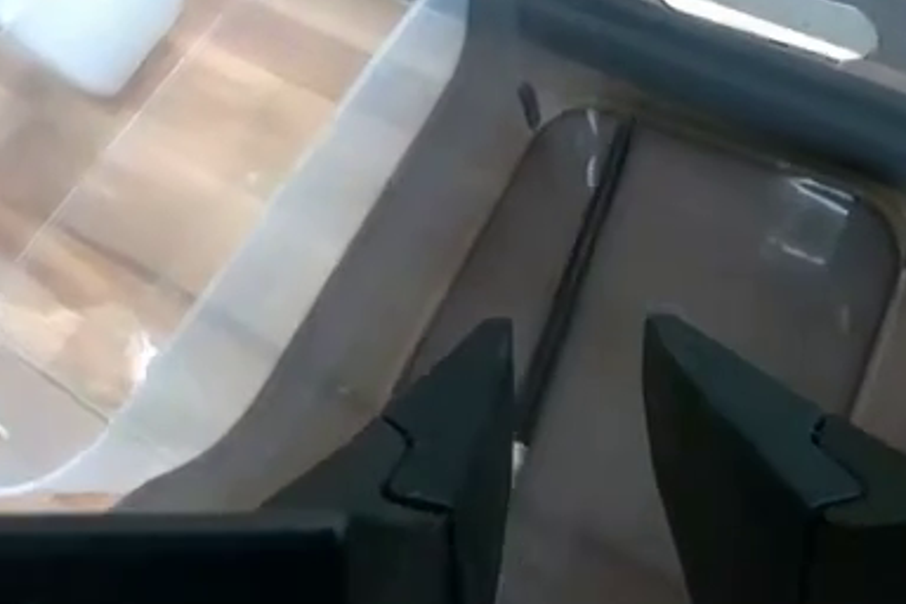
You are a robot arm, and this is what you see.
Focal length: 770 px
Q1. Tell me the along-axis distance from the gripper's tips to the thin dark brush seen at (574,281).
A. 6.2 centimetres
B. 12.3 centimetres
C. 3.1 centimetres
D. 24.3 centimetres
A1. B. 12.3 centimetres

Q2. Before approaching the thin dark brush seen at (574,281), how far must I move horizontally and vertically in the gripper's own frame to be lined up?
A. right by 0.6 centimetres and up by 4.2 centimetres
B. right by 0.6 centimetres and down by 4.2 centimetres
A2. B. right by 0.6 centimetres and down by 4.2 centimetres

